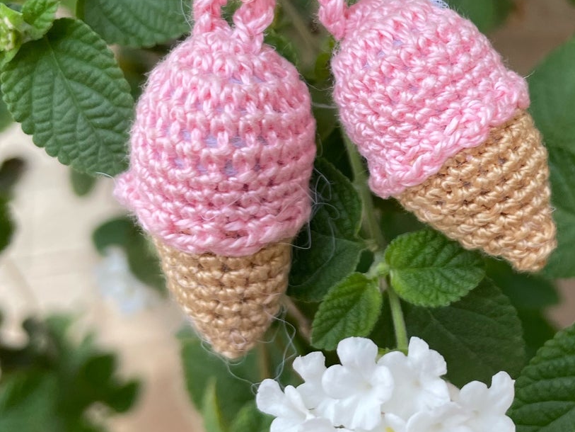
**Question:** I'd like to know the width of the tan crochet cone at [494, 197]. Measure in m. Leave out the unit.
**Answer:** 0.016

**Question:** The small white flower at [358, 384] and the crochet ice cream cone earring at [225, 154]: distance? Measure in m. Leave out the unit.
**Answer:** 0.027

**Question:** How far is the small white flower at [358, 384] from where the picture was taken? Measure in m. Leave out the unit.
**Answer:** 0.134

